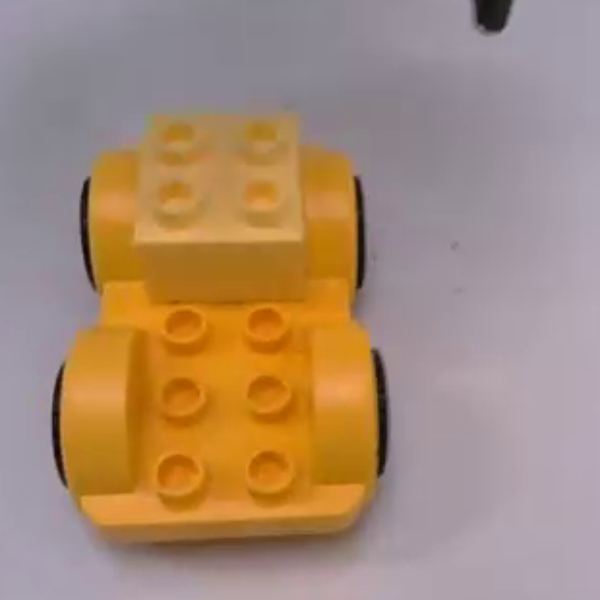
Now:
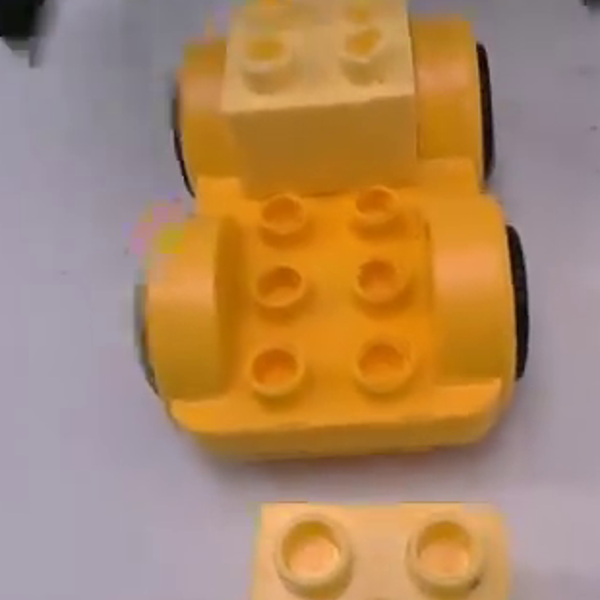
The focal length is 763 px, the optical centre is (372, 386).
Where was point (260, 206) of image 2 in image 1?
[164, 315]
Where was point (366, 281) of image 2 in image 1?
[257, 394]
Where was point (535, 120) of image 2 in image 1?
[404, 231]
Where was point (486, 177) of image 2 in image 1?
[359, 287]
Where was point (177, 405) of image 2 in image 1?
[86, 500]
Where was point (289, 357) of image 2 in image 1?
[190, 462]
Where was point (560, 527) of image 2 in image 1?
[411, 598]
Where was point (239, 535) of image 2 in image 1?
out of view
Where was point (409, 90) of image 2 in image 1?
[298, 235]
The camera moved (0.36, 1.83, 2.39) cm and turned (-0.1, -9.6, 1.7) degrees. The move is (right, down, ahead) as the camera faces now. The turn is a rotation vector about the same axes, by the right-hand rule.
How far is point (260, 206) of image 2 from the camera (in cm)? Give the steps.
Match in image 1: (164, 315)
Lens distortion: small
Without the rotation = (164, 315) rotated by (0.1, 9.6, -1.7) degrees = (295, 320)
Shift in y = 320 - 206 = 114 px
Pixels from centre = 320 - 386 = -66 px
Depth = (focal length · move down - pixels from centre · move ahead) / shift = (763 · 1.83 - (-66) · 2.39) / 114 = (1396.29 - (-157.74)) / 114 = 1554.03 / 114 = 13.6 cm
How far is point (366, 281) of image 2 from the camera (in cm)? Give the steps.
Match in image 1: (257, 394)
Lens distortion: small
Without the rotation = (257, 394) rotated by (0.1, 9.6, -1.7) degrees = (386, 394)
Shift in y = 394 - 281 = 113 px
Pixels from centre = 394 - 386 = 8 px
Depth = (focal length · move down - pixels from centre · move ahead) / shift = (763 · 1.83 - 8 · 2.39) / 113 = (1396.29 - 19.12) / 113 = 1377.17 / 113 = 12.2 cm
